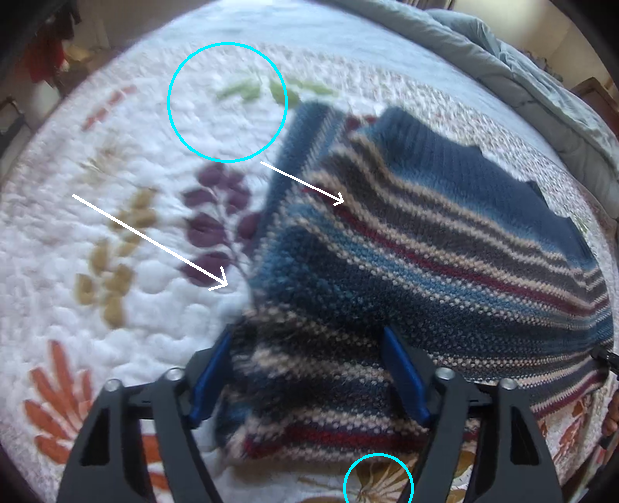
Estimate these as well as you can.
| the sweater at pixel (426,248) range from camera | 12.6 centimetres |
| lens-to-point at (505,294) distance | 11.6 centimetres |
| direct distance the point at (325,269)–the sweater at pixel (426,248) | 6.5 centimetres |
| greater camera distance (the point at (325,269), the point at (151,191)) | the point at (151,191) |
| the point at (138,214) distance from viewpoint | 12.9 centimetres |
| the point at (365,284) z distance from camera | 11.0 centimetres |
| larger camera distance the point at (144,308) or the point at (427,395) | the point at (144,308) |
